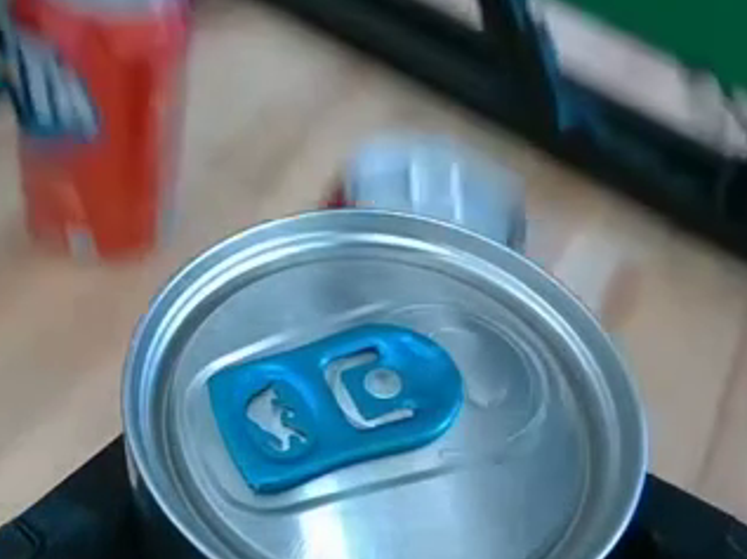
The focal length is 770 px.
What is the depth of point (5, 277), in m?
0.324
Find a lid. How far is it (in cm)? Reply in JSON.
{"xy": [387, 428], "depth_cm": 7.9}
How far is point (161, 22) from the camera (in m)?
0.259
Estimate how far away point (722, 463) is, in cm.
33.9
